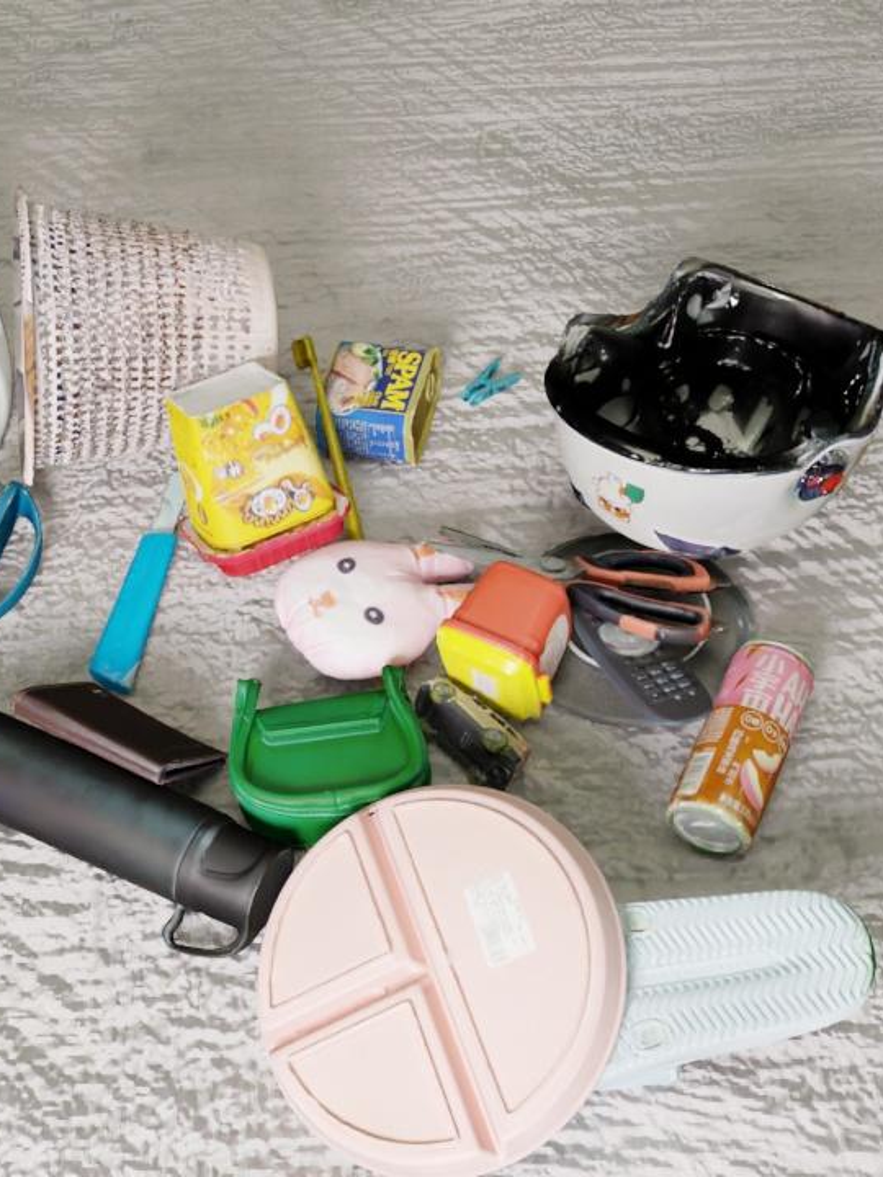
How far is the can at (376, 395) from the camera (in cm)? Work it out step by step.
Opposite edges: (385, 345), (385, 461)
True size parallel to the image plane: about 9.4 cm
Size in pixels = 461 - 345 = 116 px
Focal length: about 1500 px
Depth = focal length * true size / size in pixels = 1500 * 9.4 / 116 = 121.6 cm
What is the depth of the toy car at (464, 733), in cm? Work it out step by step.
Opposite edges: (420, 684), (516, 778)
True size parallel to the image plane: about 9.1 cm
Size in pixels = sqrt((516 - 420)^2 + (778 - 684)^2) = 134 px
Depth = focal length * true size / size in pixels = 1500 * 9.1 / 134 = 101.9 cm
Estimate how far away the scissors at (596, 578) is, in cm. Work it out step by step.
Opposite edges: (430, 544), (713, 621)
True size parallel to the image plane: about 21.0 cm
Size in pixels = sqrt((713 - 430)^2 + (621 - 544)^2) = 293 px
Depth = focal length * true size / size in pixels = 1500 * 21.0 / 293 = 107.5 cm
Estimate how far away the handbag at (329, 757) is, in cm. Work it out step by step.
Opposite edges: (227, 761), (430, 761)
True size parallel to the image plane: about 13.4 cm
Size in pixels = 430 - 227 = 203 px
Depth = focal length * true size / size in pixels = 1500 * 13.4 / 203 = 99.0 cm
